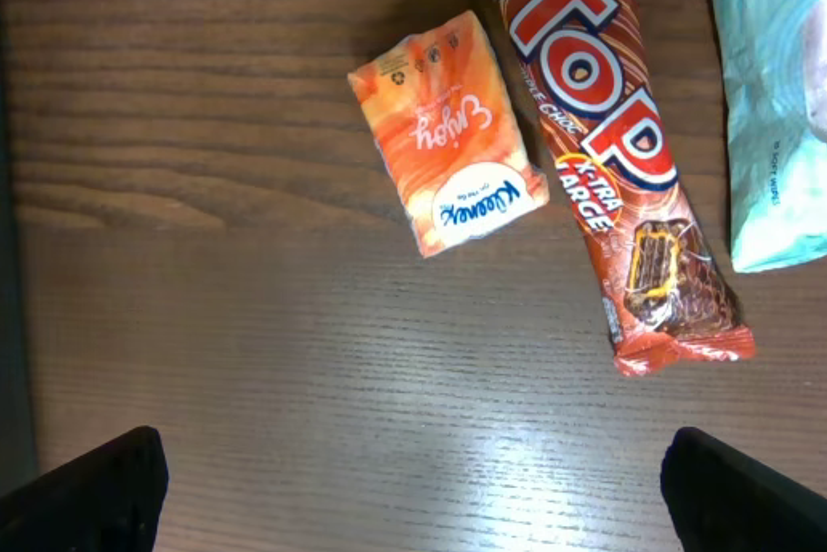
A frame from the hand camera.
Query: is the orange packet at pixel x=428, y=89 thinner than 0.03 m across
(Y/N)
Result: N.
